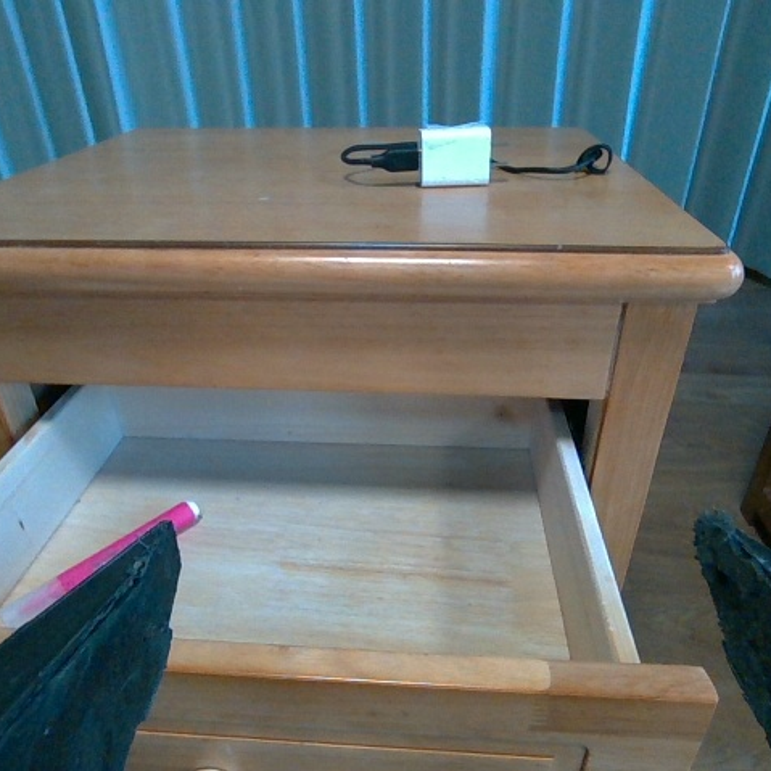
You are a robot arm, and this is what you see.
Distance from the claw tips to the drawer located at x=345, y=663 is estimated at 151 mm.
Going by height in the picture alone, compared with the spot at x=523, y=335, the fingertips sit lower.
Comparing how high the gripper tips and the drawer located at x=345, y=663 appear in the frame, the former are higher.
